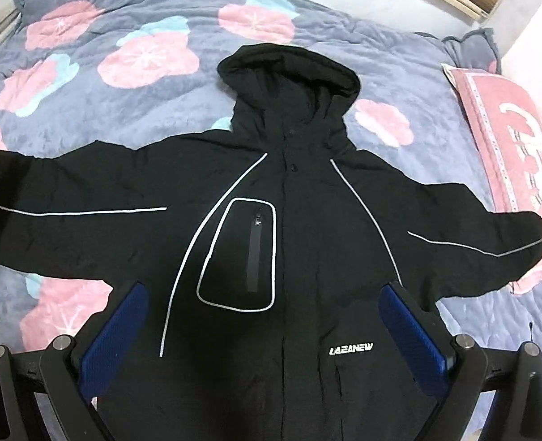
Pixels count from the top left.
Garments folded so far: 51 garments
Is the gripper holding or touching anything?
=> The gripper doesn't appear to be holding anything; its blue pads are apart over the black garment.
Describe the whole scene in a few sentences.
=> A black jacket with white piping and a high collar is spread out with its sleeves stretched to either side. It lies on grey-blue fabric with a pattern of large pink flowers, and a pink item with white markings is at the right. Dark gripper parts with blue pads reach in from the lower left and lower right.
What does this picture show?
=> It shows a black jacket with white trim laid out on floral fabric, seen from above between two blue-padded gripper fingers.
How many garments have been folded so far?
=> 51 garments have been folded so far.
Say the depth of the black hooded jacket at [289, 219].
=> The depth is 44.0 cm.
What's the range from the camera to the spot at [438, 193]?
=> About 50.0 cm.
